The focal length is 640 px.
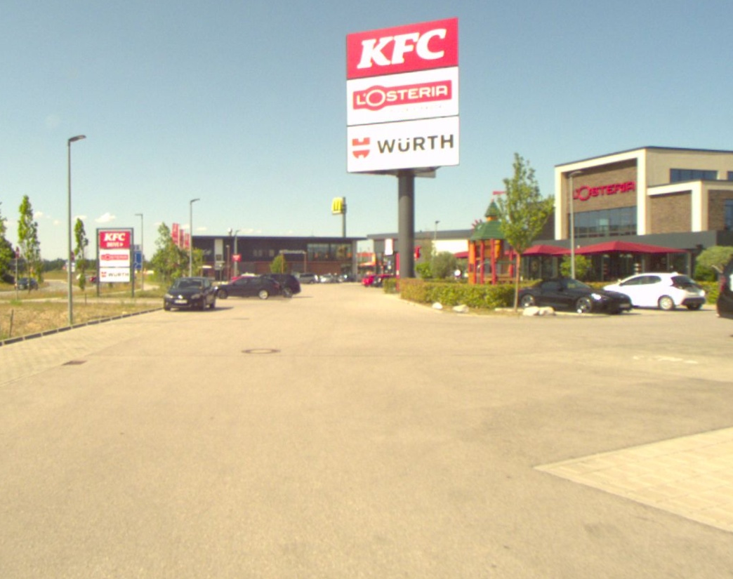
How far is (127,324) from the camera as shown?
66.2ft

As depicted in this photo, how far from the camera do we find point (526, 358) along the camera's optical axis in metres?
12.5

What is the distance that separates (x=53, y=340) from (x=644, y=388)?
13.1 m

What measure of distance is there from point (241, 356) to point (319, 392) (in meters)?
4.42

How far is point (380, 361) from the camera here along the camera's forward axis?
11.9 m

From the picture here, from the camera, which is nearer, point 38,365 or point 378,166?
point 38,365

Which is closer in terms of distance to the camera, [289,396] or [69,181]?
[289,396]

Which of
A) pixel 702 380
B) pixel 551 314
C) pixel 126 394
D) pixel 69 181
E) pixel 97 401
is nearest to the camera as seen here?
pixel 97 401

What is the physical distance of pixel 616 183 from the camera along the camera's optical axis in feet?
156

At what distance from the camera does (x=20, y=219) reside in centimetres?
4008

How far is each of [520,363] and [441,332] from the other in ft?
19.3

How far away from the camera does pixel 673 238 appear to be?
38.0 meters

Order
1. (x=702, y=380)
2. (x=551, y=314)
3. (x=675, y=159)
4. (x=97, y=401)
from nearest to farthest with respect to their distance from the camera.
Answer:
(x=97, y=401)
(x=702, y=380)
(x=551, y=314)
(x=675, y=159)

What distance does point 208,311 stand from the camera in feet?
89.6

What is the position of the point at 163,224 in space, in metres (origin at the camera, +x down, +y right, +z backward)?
(-5.01, -15.88, -47.06)

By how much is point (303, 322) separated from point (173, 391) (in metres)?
12.4

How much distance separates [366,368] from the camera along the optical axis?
11.0 metres

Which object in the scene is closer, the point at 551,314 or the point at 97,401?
the point at 97,401

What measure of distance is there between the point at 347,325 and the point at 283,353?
23.9ft

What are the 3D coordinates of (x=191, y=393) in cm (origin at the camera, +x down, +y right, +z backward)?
(143, -246, -852)

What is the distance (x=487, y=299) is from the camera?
28.2m

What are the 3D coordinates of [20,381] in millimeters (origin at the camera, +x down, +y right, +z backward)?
(1473, -5519, -9315)

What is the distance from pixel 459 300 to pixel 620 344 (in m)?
14.6
